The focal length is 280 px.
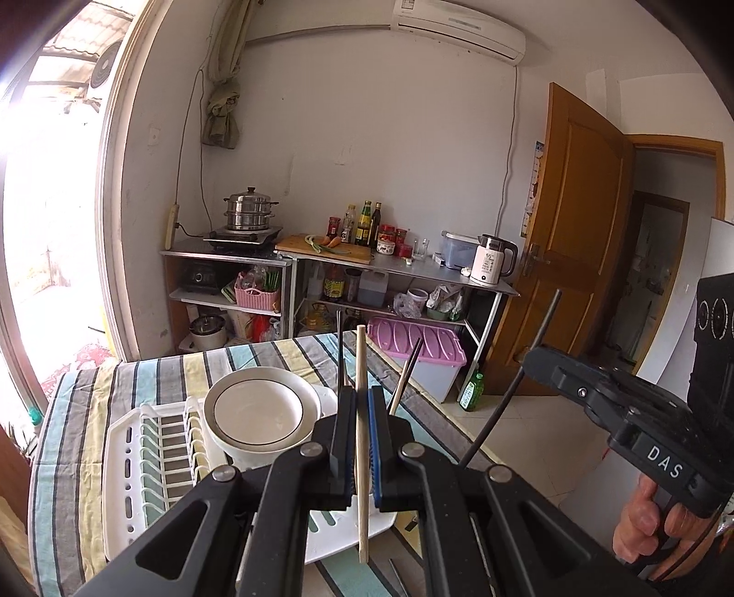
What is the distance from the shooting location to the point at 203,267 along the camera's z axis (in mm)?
1344

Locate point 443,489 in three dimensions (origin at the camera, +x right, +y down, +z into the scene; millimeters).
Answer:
(21, 44, 62)

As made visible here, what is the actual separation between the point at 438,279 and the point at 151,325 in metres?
1.491

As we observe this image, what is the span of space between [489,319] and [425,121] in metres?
1.186

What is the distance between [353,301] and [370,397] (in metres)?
1.547

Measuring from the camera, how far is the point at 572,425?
1.467 metres

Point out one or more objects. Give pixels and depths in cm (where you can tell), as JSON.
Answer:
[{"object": "pale wooden chopstick", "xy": [360, 367]}, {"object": "drying rack", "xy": [152, 464], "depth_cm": 25.3}, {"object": "bowl", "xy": [258, 411], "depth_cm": 35.6}, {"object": "striped worktop", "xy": [69, 413]}]

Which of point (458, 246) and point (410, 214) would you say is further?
point (410, 214)

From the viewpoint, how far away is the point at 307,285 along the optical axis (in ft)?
5.239

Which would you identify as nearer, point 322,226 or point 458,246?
point 458,246

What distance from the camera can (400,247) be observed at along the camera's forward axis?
1.539 m

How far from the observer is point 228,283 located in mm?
1385

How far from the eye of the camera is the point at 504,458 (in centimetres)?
123.1

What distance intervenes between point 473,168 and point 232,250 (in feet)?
4.668

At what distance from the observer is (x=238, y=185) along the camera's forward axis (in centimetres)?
146.3

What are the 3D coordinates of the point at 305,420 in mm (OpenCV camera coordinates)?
(-72, 123, 330)

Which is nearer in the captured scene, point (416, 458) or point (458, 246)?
point (416, 458)

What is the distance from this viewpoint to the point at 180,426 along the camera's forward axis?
1.119 feet
